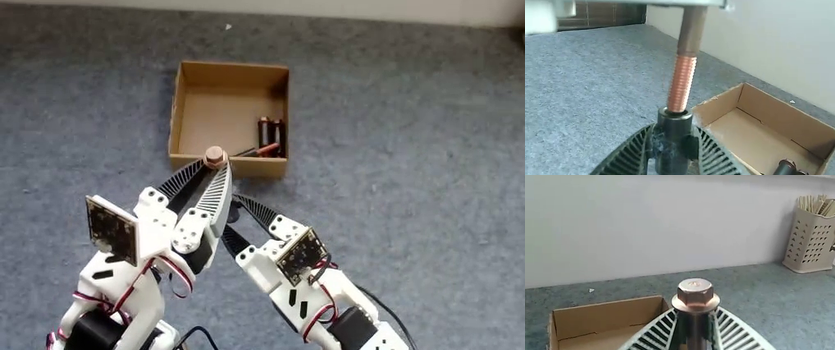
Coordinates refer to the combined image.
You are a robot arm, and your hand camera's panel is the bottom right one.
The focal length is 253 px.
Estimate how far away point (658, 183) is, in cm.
46.1
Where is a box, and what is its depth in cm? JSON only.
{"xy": [609, 308], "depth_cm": 36.5}
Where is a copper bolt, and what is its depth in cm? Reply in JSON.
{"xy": [695, 298], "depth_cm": 11.3}
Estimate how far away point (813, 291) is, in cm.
59.5
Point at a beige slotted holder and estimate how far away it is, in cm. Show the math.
Position in the image: (814, 236)
Edge pixels: (808, 272), (823, 216)
Size in the image = sqrt((823 - 808)**2 + (272 - 216)**2) = 58 px
True size ~ 15.2 cm
Depth = focal length * true size / size in the image = 253 * 15.2 / 58 = 66.3 cm
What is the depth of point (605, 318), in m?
0.370
